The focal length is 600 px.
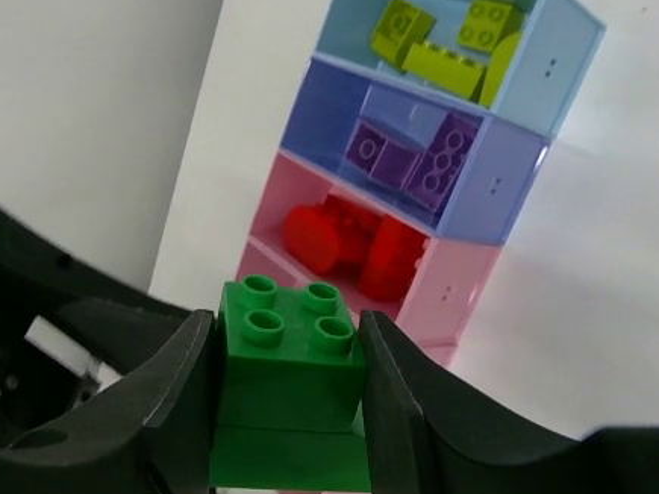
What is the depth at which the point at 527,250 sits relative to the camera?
1.266 feet

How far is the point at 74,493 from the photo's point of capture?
0.047 meters

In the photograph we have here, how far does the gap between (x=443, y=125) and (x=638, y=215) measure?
133mm

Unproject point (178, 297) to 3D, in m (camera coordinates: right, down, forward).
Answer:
(-0.172, 0.057, 0.672)

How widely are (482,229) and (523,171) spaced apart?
4.5cm

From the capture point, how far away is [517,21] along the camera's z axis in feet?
1.285

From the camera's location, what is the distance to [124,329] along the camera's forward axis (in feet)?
0.734

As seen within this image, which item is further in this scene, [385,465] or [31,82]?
[31,82]

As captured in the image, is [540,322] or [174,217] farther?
[174,217]

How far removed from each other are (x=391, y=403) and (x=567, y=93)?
1.074ft

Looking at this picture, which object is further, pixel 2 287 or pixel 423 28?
pixel 423 28

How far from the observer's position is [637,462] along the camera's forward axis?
0.116 ft

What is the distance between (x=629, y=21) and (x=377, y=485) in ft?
1.120

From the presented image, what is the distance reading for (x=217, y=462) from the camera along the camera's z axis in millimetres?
132

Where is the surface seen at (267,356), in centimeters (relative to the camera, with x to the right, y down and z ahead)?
(-1.3, 2.3, 12.3)

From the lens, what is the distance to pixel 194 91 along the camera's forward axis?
0.766 metres

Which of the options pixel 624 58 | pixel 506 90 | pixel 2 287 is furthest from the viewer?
pixel 624 58

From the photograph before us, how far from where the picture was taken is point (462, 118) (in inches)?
15.65

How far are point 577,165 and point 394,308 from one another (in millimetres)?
154

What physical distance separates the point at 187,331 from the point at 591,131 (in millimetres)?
317

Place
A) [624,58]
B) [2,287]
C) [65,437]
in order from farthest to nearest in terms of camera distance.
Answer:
[624,58]
[2,287]
[65,437]

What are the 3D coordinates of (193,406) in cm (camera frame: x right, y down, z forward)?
(-2.3, 2.7, 9.9)

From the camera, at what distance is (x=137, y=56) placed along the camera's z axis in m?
0.701
